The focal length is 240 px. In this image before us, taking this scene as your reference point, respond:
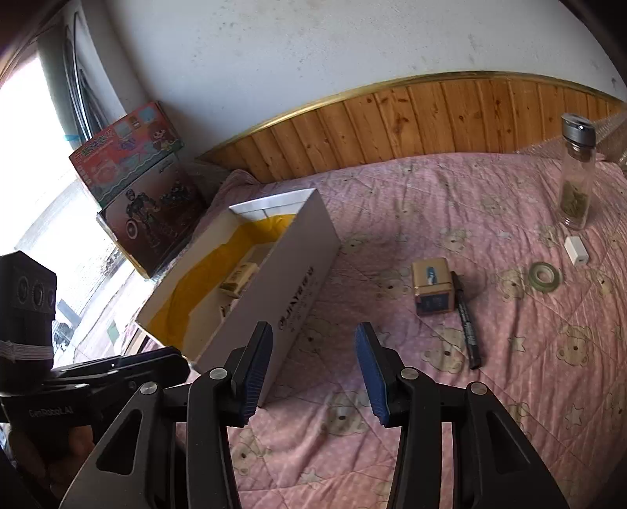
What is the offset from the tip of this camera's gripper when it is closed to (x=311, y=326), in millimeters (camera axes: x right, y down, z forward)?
(-4, 49, 204)

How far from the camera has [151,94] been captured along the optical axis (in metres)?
0.721

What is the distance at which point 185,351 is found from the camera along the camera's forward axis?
15.16 inches

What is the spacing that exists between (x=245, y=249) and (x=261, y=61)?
1.927 ft

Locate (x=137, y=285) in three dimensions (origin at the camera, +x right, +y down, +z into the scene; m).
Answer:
(-0.716, 0.080, 0.791)

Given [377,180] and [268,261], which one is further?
[377,180]

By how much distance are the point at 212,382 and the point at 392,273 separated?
0.311 metres

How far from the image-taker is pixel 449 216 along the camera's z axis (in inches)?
14.71

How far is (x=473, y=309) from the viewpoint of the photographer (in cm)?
24.3

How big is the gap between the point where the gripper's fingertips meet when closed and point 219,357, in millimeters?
139

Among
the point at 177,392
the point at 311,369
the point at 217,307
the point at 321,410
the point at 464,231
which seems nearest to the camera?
the point at 177,392

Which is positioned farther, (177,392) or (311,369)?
(311,369)

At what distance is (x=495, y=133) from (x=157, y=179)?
1.168m

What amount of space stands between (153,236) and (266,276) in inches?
30.83

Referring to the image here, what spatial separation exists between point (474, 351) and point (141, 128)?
1.241 metres

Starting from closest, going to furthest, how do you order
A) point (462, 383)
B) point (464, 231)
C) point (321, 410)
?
point (462, 383), point (321, 410), point (464, 231)

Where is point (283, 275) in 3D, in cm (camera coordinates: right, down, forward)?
(-3.7, 1.2, 29.4)

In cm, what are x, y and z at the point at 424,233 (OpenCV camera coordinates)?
(18.6, -5.4, 37.0)

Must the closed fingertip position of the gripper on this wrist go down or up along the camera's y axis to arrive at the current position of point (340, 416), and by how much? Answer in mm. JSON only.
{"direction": "down", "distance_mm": 126}

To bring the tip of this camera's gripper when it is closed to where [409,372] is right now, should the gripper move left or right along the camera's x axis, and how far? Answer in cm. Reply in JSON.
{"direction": "right", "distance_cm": 3.5}

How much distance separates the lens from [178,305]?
389mm

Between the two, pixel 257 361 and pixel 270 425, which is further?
pixel 270 425

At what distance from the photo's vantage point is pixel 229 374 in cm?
7.9

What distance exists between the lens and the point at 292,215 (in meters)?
0.427

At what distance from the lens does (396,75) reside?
44.0 cm

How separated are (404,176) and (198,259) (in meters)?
0.503

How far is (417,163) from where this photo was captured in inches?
21.57
